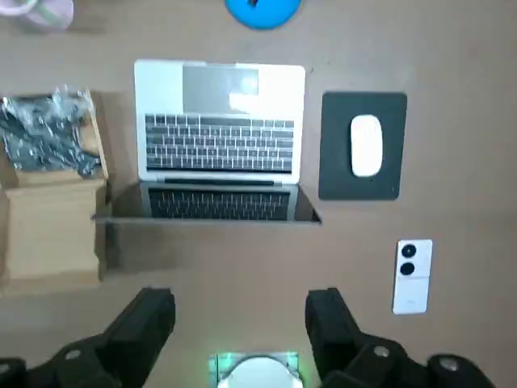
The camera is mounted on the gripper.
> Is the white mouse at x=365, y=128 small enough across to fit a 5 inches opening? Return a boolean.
true
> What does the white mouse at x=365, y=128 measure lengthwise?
Approximately 5 inches.
